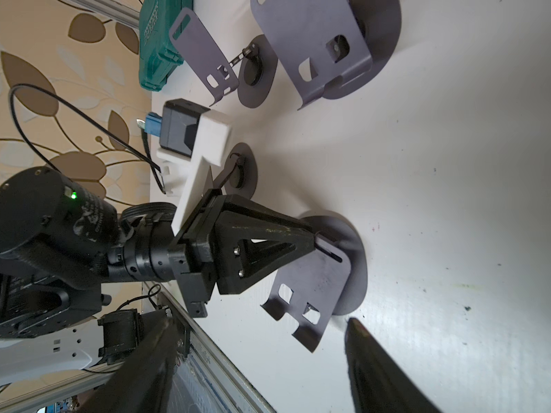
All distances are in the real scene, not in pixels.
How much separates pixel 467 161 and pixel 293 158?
14.0 centimetres

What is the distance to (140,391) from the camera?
0.068 meters

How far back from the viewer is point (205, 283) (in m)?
0.184

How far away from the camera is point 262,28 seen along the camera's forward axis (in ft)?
0.577

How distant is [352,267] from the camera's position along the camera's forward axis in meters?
0.201

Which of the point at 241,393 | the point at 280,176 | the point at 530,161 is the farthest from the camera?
the point at 241,393

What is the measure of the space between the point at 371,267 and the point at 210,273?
0.428 feet

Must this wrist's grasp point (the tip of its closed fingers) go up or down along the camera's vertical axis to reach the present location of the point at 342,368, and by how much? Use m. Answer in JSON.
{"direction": "down", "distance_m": 0.083}

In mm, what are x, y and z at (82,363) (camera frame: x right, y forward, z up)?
(-338, 386, -256)

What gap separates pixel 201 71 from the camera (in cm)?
26.2

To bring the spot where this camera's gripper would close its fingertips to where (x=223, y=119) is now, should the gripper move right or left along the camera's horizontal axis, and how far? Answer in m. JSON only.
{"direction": "left", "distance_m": 0.034}

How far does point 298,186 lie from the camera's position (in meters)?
0.243

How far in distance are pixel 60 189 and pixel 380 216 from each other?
0.771 ft

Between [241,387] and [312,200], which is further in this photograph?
[241,387]

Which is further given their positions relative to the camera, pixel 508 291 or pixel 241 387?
pixel 241 387

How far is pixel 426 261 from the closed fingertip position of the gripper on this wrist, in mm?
127

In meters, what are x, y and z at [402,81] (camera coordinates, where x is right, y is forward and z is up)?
(0.090, 0.171, 0.084)

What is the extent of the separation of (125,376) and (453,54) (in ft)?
0.725

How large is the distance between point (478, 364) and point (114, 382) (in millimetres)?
188

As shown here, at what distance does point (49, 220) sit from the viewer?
0.473ft

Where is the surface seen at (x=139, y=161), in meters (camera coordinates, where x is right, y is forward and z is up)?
(-0.449, 0.727, 0.139)

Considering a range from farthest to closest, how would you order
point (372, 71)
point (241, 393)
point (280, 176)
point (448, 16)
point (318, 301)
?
point (241, 393), point (280, 176), point (318, 301), point (372, 71), point (448, 16)

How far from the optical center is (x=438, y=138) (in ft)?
0.515

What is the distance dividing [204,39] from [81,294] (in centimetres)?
26.7

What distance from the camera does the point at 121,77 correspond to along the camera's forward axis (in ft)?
2.225

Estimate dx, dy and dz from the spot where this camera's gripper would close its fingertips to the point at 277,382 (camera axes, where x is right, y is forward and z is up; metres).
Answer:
(0.007, 0.175, -0.139)

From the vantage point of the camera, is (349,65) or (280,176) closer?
(349,65)
